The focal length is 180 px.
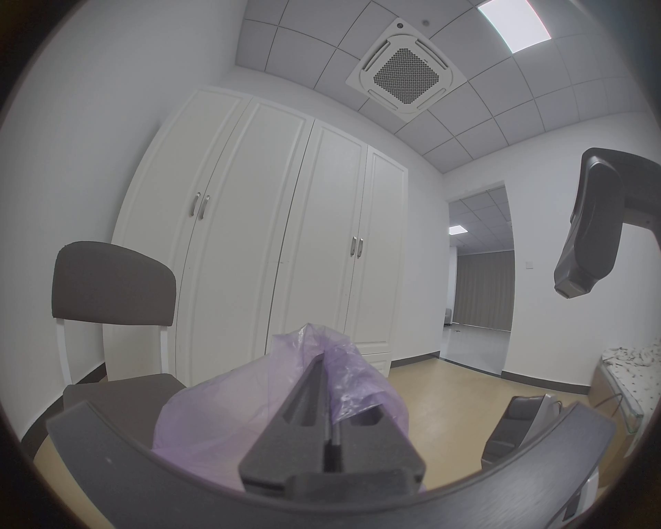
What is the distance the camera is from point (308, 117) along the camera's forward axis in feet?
2.89

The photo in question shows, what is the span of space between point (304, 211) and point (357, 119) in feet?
5.93

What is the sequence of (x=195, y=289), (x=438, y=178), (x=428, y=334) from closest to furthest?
(x=195, y=289) → (x=428, y=334) → (x=438, y=178)

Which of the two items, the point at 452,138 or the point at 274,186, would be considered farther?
the point at 452,138

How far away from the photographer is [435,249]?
7.264 ft

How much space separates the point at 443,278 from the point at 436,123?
206.5 cm

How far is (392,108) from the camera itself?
5.189ft

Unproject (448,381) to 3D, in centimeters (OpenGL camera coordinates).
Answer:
(122.2, -119.4, -141.6)

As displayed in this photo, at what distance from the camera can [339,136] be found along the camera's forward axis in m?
0.97

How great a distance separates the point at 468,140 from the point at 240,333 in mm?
3142

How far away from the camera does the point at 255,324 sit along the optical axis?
28.82 inches

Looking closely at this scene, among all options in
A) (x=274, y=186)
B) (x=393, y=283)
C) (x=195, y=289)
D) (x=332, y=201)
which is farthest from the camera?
(x=393, y=283)

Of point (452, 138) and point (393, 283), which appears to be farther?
point (452, 138)

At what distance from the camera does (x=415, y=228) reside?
2.03m

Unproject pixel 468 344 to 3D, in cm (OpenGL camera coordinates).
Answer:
(283.9, -161.7, -289.6)

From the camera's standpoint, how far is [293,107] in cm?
139.9

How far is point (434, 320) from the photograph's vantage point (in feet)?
7.07

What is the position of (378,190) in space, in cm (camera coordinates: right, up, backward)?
(31.0, 48.3, -107.8)

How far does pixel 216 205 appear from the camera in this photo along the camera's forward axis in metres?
0.68

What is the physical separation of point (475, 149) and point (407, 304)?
2.37m

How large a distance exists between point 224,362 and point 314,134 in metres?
1.28

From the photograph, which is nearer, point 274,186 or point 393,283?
point 274,186

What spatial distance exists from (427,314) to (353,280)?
1690mm
